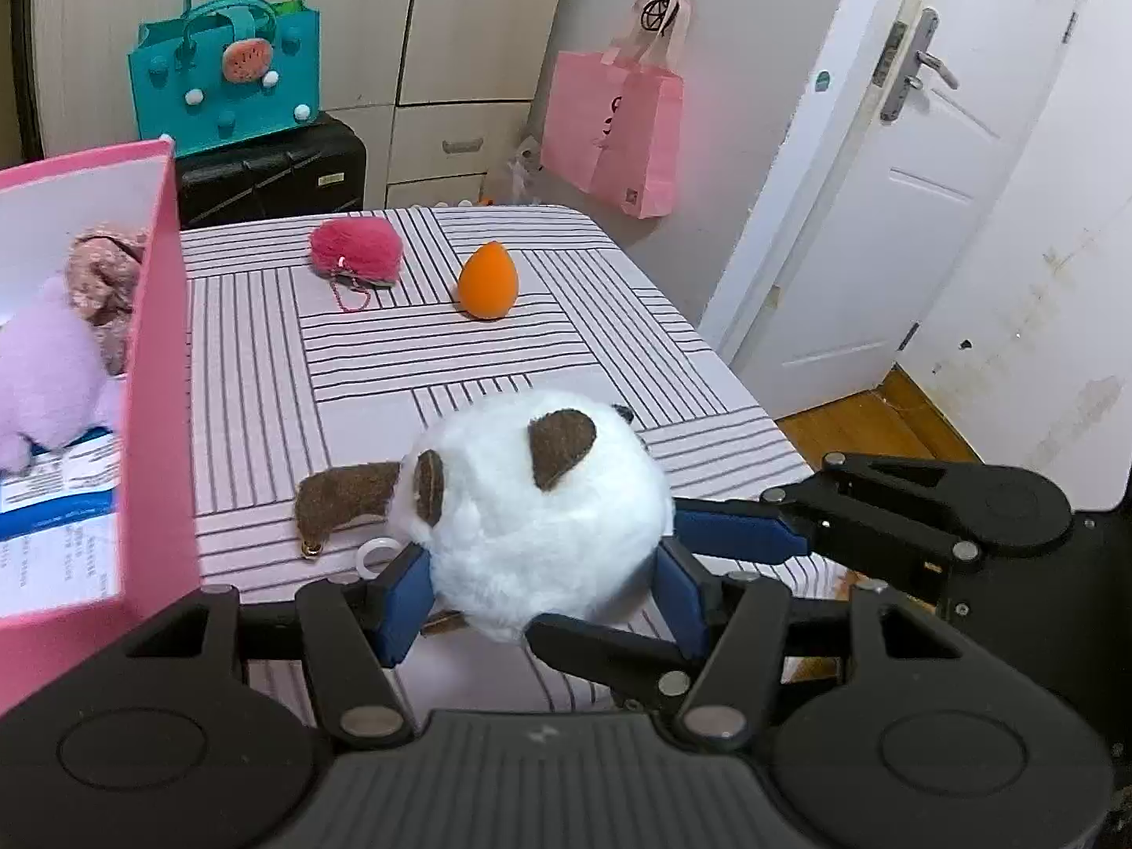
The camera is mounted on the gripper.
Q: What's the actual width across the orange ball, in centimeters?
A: 3.9
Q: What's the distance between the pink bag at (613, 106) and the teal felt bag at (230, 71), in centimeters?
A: 65.3
